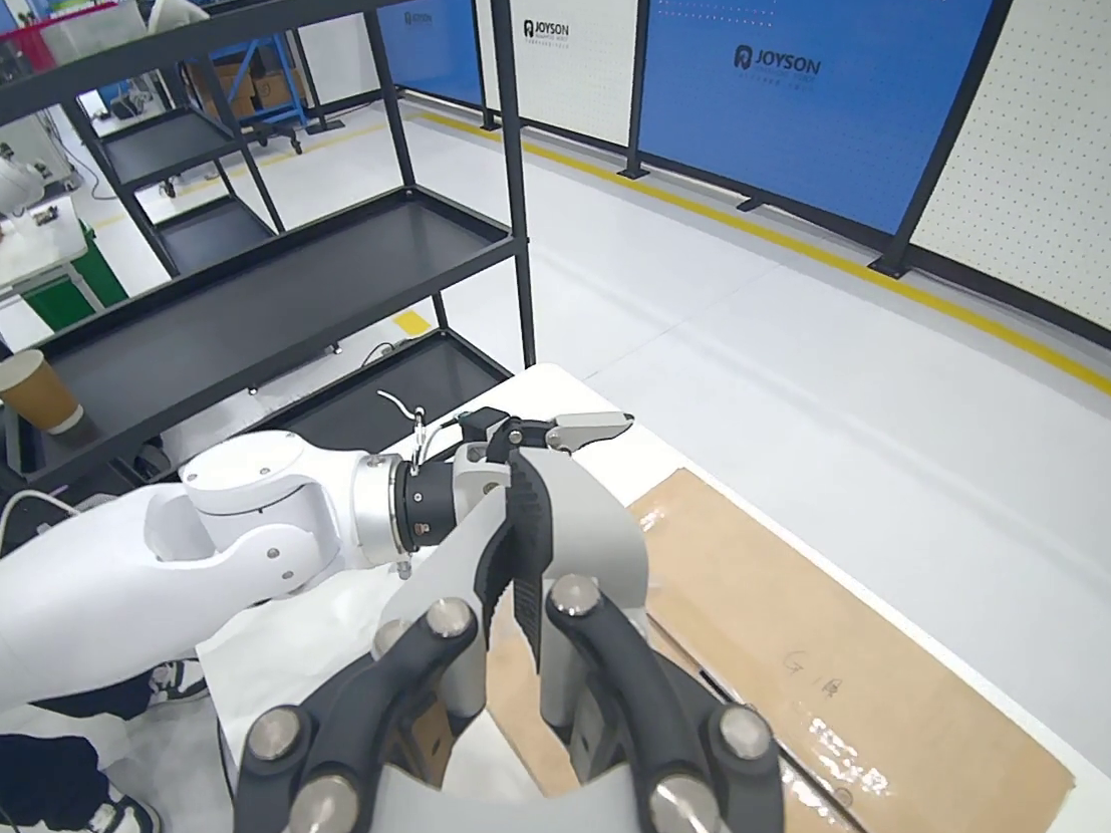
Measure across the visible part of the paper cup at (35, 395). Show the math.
Actual size ≈ 6.0 cm
Opposite edges: (15, 411), (58, 378)
Size in the image = √((58 − 15)² + (411 − 378)²) = 54 px
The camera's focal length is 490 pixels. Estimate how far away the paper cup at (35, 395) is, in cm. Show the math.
Depth = focal length × actual size / size in the image = 490 × 6.0 / 54 = 54.4 cm
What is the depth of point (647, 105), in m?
2.486
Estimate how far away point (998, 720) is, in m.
0.270
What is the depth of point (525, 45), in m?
2.807
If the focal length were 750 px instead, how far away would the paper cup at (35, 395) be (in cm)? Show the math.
Depth = focal length × actual size / size in the image = 750 × 6.0 / 54 = 83.3 cm
